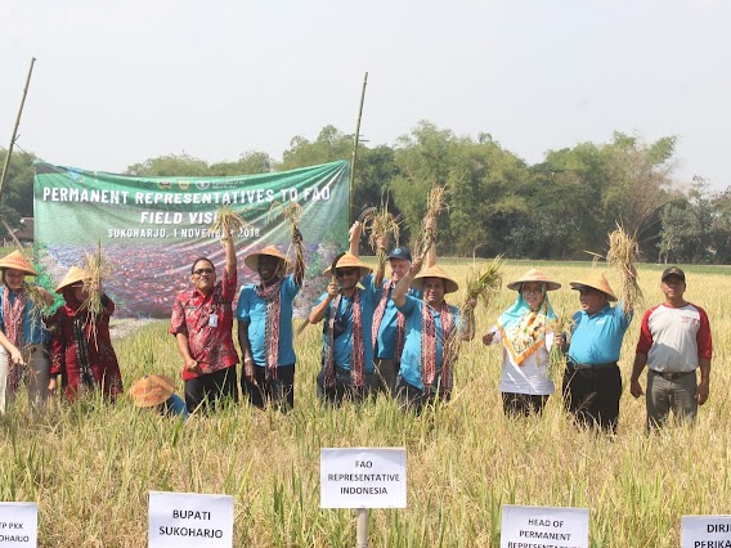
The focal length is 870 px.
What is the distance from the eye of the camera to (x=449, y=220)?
5204 cm

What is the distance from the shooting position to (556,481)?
3.92 metres

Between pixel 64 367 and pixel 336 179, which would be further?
pixel 336 179

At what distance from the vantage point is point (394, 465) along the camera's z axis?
2.95 m

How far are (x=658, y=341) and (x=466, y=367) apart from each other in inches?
118

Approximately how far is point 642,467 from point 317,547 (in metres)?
1.69

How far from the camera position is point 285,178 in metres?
10.8

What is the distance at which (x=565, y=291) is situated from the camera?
69.2 feet

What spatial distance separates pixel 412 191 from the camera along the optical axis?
6570 cm

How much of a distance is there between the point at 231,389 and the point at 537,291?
2069 millimetres

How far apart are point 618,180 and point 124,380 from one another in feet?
214

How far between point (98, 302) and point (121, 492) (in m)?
1.95

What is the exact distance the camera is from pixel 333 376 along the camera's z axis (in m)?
5.50

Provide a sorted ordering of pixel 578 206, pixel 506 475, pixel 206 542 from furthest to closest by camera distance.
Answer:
pixel 578 206 > pixel 506 475 > pixel 206 542

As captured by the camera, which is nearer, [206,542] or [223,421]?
[206,542]

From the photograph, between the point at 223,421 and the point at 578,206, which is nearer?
the point at 223,421

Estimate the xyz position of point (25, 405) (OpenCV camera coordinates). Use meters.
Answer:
(-2.29, 0.89, 5.80)

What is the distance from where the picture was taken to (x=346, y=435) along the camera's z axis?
15.6 feet

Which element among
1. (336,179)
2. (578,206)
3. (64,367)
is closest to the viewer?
(64,367)

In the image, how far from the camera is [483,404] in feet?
19.9

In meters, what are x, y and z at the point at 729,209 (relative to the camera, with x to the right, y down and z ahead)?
(24.45, -4.37, 58.94)

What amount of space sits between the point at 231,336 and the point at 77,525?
7.16 ft

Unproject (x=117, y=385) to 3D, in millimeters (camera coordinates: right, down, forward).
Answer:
(-1656, 744, 5784)
